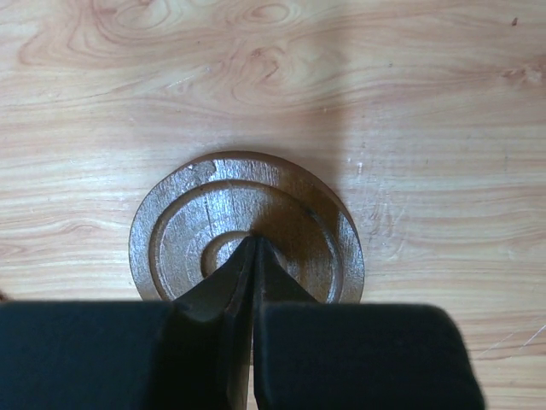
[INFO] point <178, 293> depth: 6.2 inches
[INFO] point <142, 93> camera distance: 5.4 inches
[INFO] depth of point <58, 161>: 6.1 inches
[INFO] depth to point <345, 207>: 5.6 inches
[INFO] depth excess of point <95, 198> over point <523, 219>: 1.0 inches
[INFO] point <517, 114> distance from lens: 4.7 inches
